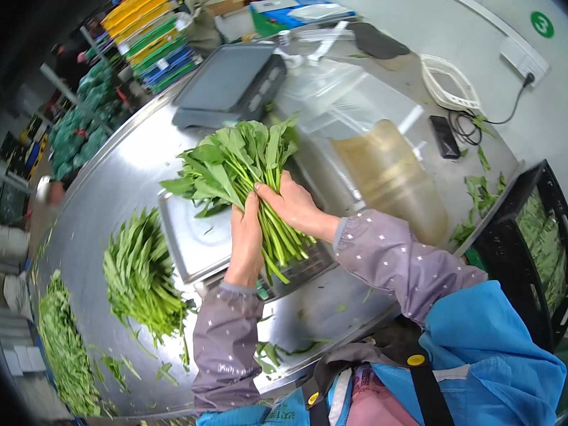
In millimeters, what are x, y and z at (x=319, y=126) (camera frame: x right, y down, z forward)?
(102, -256, 602)

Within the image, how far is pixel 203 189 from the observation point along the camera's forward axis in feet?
1.26

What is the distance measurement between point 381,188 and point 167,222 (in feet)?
1.77

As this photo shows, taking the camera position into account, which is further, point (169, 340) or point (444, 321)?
point (169, 340)

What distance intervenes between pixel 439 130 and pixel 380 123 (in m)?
0.24

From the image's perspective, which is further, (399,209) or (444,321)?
(399,209)

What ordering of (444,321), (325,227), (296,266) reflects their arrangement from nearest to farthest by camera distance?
(444,321), (325,227), (296,266)

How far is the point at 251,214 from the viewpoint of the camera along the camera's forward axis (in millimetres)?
311

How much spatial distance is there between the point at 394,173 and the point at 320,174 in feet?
0.68

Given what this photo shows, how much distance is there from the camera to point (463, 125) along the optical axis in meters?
0.55

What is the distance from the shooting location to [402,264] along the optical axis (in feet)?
0.77

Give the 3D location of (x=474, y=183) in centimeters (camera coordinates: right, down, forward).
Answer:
(60.6, -10.1, 49.6)

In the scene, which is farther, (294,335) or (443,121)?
(443,121)

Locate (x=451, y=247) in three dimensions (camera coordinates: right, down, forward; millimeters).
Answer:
(458, 94, 464)

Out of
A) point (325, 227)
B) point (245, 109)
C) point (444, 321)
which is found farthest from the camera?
point (245, 109)

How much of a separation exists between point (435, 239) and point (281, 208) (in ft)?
1.42

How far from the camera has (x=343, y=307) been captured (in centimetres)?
46.2

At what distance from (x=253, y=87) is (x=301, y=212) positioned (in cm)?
46.2

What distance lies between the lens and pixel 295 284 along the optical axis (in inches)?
18.10

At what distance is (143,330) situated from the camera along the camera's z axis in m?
0.49

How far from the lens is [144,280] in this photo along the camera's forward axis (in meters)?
0.47

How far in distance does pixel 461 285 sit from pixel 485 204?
21.38 inches

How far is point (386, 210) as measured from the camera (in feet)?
1.66
